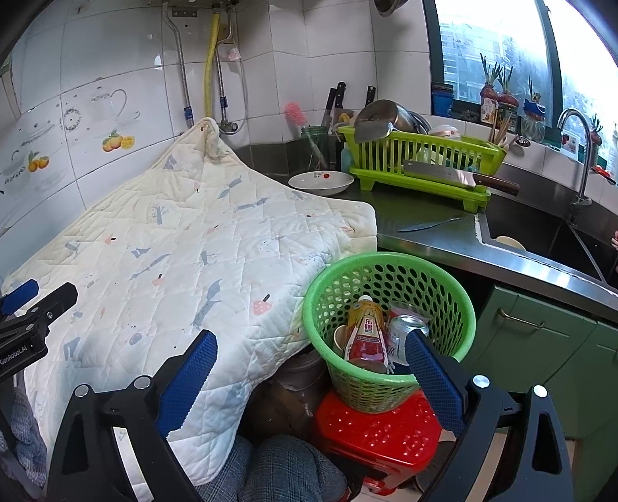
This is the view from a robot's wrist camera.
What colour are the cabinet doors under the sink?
The cabinet doors are green.
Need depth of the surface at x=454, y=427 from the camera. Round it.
The surface at x=454, y=427 sits about 5 centimetres away.
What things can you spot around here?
I can see a quilt, a basket holding a can and a bottle, a stool, a dish rack, a cleaver, a bowl, a sink with a faucet, and some cabinets.
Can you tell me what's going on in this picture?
It shows a tiled kitchen where a patterned quilt is draped over one side of the counter, next to a basket of items and a sink, with dark gripper jaws with blue pads in the foreground.
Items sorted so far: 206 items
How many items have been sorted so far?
So far, 206 items have been sorted.
